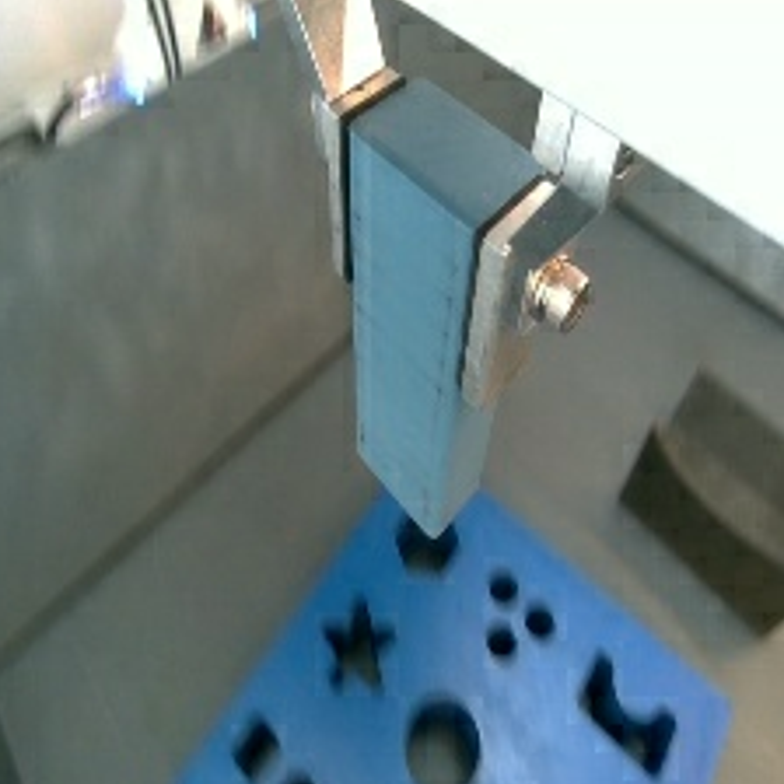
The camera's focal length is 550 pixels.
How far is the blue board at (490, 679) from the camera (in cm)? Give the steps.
Physical size ≈ 25.8 cm
Edges: (253, 679), (698, 679)
Size in the image = 698 - 253 = 445 px
Depth = focal length * physical size / size in the image = 550 * 25.8 / 445 = 31.9 cm
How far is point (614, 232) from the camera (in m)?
0.563
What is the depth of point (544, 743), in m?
0.301
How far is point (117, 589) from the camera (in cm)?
39.9
